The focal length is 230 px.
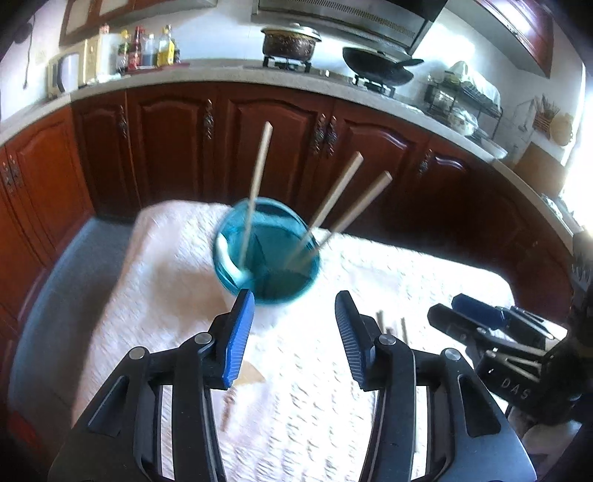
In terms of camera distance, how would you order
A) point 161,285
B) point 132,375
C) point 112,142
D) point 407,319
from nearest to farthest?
point 132,375, point 161,285, point 407,319, point 112,142

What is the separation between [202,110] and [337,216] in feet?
2.29

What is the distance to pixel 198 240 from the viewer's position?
350 mm

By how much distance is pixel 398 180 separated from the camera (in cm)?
84.4

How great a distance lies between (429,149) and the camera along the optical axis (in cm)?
73.8

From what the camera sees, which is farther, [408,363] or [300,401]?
[300,401]

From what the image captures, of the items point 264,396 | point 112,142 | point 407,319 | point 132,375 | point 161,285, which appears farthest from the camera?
point 112,142

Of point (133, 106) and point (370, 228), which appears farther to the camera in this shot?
point (370, 228)

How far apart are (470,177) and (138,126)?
1462 millimetres

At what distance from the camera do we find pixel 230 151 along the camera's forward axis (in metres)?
0.78

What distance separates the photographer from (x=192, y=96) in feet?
2.04

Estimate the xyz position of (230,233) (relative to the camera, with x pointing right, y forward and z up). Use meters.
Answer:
(-0.074, 0.262, 0.011)

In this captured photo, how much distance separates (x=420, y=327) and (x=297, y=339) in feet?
0.74

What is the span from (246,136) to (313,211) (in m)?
0.42

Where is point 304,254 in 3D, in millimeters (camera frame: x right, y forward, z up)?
(14, 270, -14)

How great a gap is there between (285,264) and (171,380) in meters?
0.23

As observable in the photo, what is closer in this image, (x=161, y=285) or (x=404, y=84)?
(x=161, y=285)

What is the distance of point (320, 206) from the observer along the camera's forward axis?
37.34 inches

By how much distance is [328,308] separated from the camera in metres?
0.35

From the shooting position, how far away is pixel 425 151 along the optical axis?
29.29 inches

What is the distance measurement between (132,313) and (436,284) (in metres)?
0.53

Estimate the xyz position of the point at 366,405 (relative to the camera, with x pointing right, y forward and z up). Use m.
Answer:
(0.099, 0.238, -0.218)

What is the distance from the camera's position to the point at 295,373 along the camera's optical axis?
26.3 centimetres
